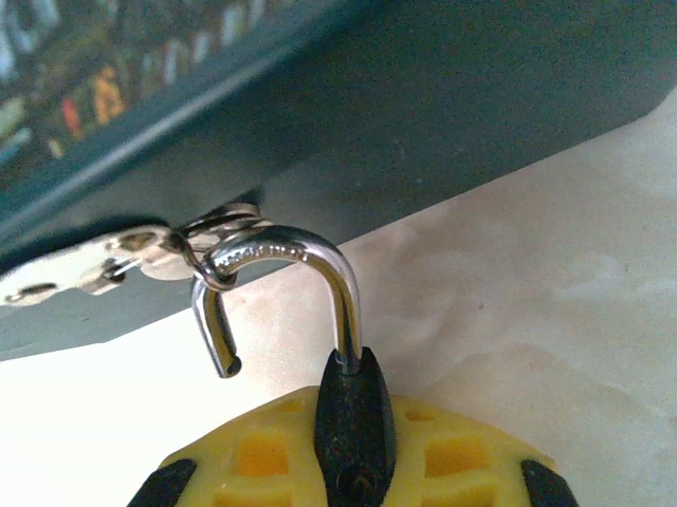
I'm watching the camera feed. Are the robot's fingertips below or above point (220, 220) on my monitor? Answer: In the image, the robot's fingertips are below point (220, 220).
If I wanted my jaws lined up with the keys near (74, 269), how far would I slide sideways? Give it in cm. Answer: Best guess: 4.2 cm to the left.
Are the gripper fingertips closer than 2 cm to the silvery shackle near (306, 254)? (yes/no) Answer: no
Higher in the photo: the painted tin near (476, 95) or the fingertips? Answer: The painted tin near (476, 95) is higher in the photo.
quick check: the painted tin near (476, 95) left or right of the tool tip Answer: Right, no doubt.
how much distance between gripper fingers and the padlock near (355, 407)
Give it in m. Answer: The fingertips are 0.022 m from the padlock near (355, 407).
